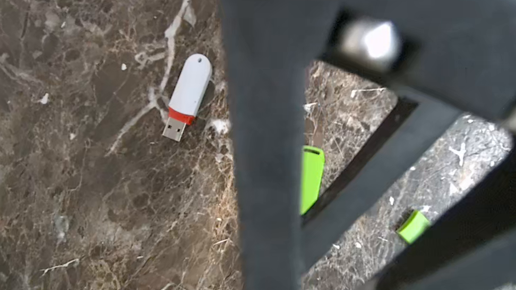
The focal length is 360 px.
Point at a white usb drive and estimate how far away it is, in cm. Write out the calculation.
Location: (190, 86)
Edge pixels: (171, 138), (203, 55)
Size in the image = √((203 − 171)² + (138 − 55)²) = 89 px
Physical size ≈ 5.6 cm
Depth = focal length × physical size ÷ size in the image = 360 × 5.6 ÷ 89 = 22.7 cm
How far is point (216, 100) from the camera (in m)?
0.24
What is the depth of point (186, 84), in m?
0.23
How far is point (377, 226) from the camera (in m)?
0.23
